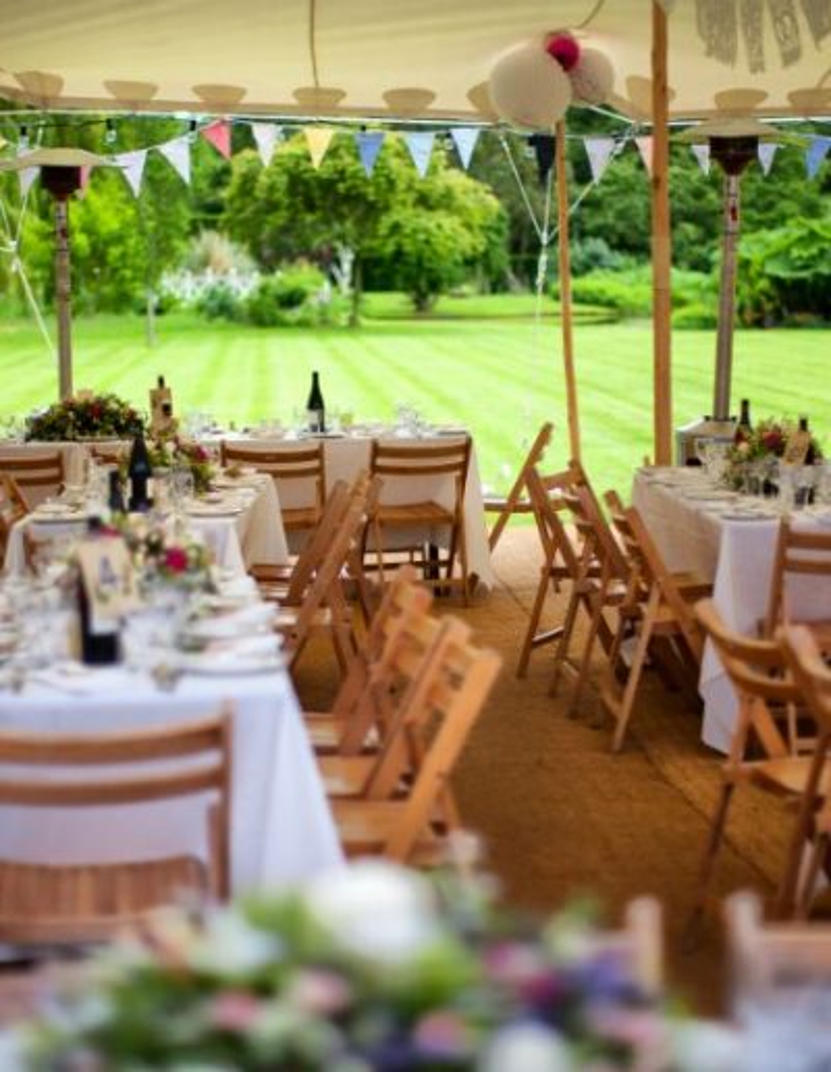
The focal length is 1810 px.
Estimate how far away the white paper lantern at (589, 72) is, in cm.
968.0
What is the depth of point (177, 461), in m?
7.941
